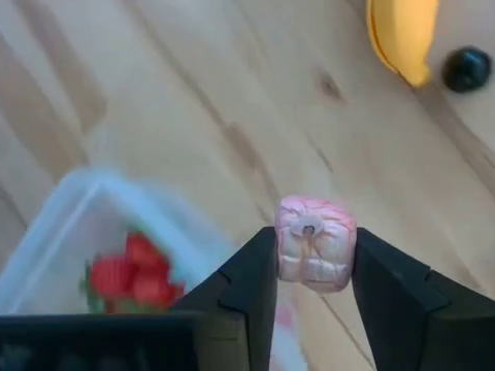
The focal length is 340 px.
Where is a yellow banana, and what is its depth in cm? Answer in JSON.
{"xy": [399, 19], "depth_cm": 16.1}
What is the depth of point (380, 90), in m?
0.192
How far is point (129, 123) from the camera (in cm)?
23.7
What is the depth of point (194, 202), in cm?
23.3
